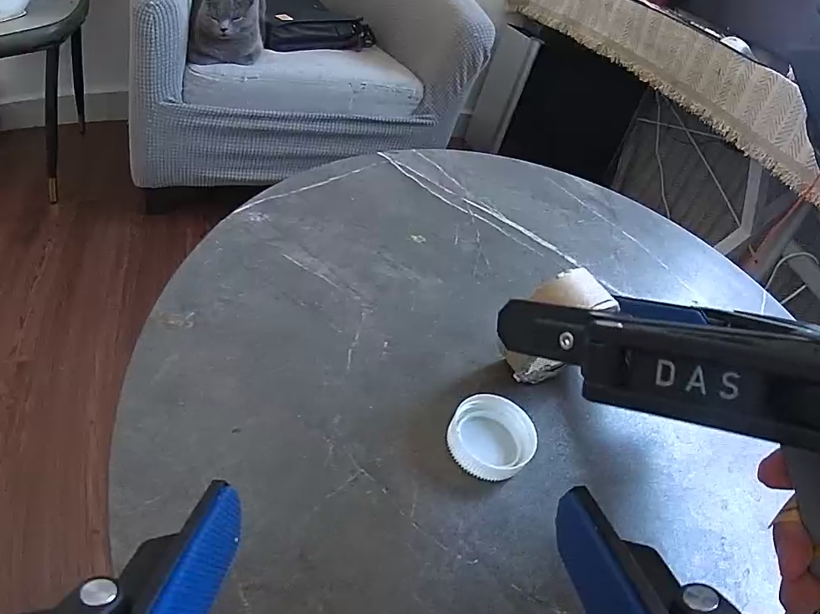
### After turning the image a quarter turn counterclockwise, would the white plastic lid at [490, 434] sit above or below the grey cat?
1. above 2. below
1

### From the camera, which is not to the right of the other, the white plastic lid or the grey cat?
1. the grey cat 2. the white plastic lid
1

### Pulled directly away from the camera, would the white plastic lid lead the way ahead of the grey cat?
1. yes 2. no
2

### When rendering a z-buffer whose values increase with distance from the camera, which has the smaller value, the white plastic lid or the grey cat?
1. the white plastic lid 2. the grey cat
1

